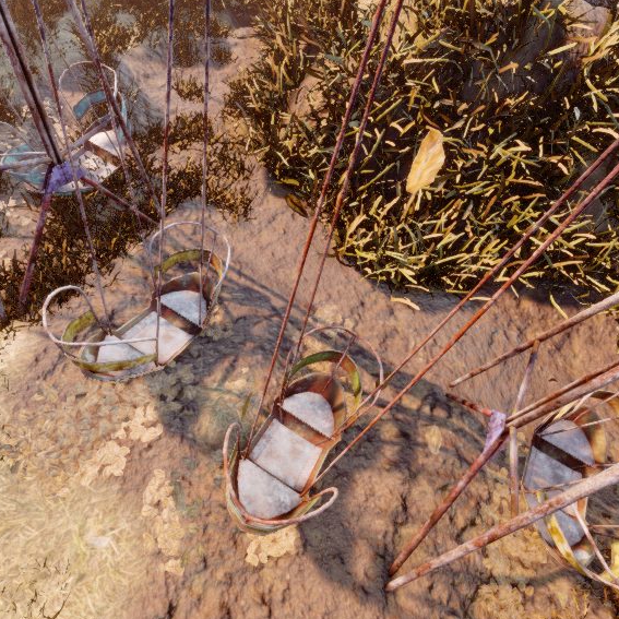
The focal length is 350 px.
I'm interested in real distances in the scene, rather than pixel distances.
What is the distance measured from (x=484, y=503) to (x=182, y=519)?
4145 millimetres

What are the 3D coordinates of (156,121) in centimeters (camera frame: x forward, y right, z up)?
(903, -391, 479)

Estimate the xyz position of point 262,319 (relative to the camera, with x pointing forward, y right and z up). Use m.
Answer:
(5.94, -0.80, -0.17)

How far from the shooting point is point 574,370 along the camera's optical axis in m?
6.98

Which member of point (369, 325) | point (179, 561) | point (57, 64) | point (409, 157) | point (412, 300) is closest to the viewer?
point (179, 561)

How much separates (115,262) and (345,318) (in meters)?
4.05

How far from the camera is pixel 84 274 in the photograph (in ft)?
17.5

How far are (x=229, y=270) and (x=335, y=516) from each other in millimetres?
4431

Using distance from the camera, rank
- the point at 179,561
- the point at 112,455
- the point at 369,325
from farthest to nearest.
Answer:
the point at 369,325 → the point at 112,455 → the point at 179,561

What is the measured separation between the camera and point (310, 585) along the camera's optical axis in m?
3.91

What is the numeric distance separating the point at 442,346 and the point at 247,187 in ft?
17.0

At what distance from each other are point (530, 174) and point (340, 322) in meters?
5.00

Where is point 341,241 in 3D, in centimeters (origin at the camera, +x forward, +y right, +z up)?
(738, 66, 141)

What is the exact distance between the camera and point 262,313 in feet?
19.8

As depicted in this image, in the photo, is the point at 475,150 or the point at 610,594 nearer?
the point at 610,594

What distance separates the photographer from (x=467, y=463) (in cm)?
520

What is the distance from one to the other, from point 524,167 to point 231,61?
9.82m

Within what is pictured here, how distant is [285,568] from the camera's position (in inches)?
160

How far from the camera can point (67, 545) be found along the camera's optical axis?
3.71 metres

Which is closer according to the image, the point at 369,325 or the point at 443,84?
the point at 369,325

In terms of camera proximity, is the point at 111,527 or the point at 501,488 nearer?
the point at 111,527

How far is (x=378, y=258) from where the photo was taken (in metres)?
6.65

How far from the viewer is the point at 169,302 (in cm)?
542
